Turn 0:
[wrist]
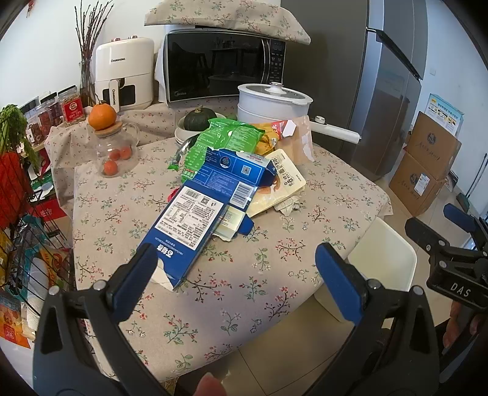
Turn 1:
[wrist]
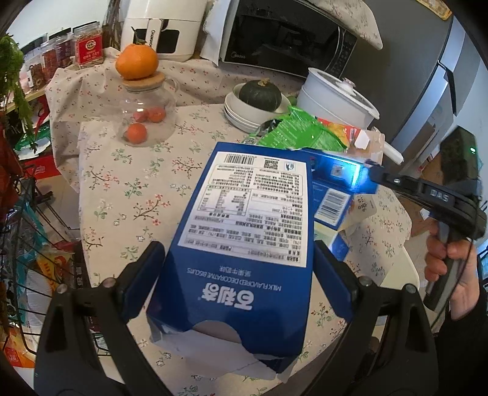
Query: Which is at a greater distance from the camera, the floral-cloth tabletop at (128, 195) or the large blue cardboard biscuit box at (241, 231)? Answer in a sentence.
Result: That would be the floral-cloth tabletop.
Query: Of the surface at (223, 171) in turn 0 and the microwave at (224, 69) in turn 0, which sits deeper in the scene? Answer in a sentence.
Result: The microwave at (224, 69) in turn 0 is deeper.
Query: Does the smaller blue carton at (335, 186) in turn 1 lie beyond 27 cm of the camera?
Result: No.
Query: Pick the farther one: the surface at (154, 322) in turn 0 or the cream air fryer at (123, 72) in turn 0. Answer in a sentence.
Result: That would be the cream air fryer at (123, 72) in turn 0.
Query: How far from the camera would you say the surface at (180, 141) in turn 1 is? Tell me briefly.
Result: Roughly 36.2 cm.
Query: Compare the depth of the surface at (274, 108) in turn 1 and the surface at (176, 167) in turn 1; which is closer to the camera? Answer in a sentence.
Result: The surface at (176, 167) in turn 1 is closer to the camera.
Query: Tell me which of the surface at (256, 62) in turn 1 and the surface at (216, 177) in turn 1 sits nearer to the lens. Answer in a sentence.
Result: The surface at (216, 177) in turn 1 is closest.
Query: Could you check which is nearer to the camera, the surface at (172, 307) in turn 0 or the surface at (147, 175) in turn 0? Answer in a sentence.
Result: The surface at (172, 307) in turn 0 is the nearer one.
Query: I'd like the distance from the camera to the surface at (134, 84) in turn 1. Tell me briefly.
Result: Looks like 24.8 cm.
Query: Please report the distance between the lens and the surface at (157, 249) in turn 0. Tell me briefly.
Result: Depth: 25.7 cm.
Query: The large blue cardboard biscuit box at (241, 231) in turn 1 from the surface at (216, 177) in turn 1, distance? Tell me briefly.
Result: Around 5.2 cm.
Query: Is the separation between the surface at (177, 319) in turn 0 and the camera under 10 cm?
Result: No.
